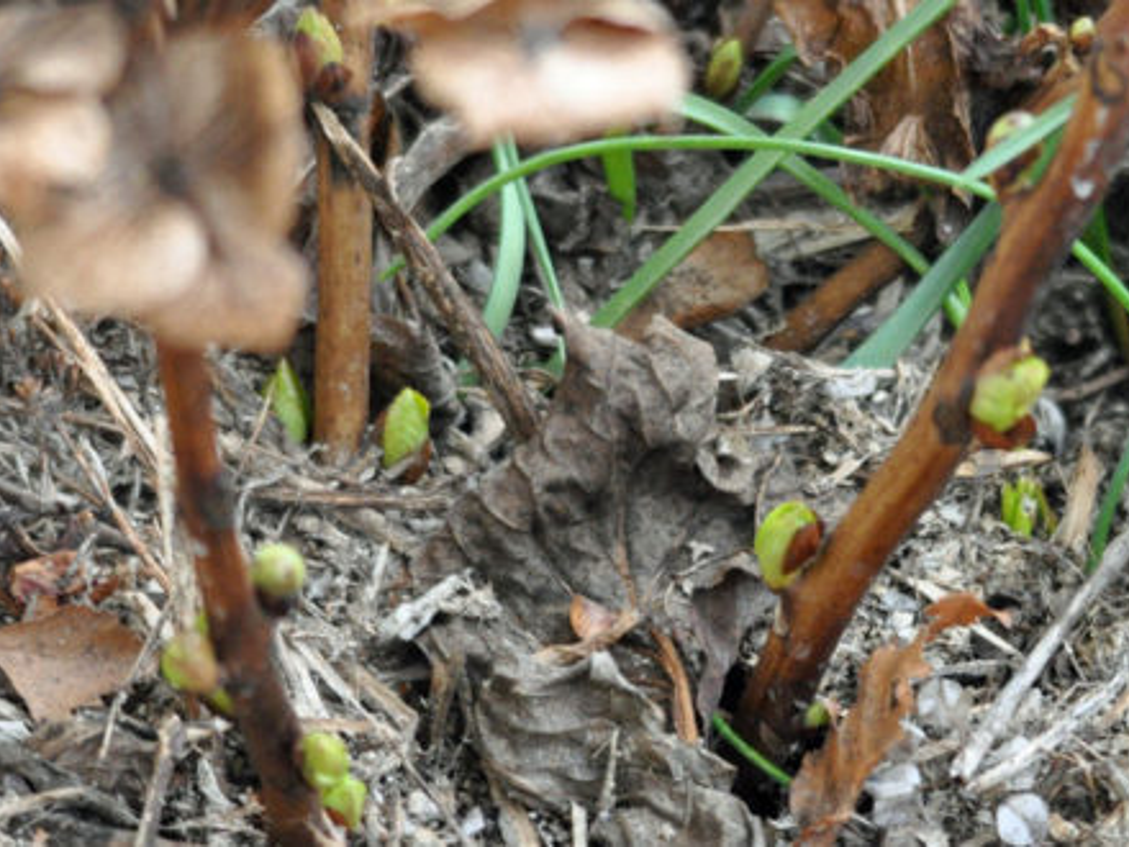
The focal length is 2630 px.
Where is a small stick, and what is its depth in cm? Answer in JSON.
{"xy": [437, 283], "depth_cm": 42.6}
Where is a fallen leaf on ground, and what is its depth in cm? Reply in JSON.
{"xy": [65, 658], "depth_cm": 38.8}
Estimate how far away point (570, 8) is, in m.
0.274
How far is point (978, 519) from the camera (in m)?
0.459
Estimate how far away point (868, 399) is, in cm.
46.7
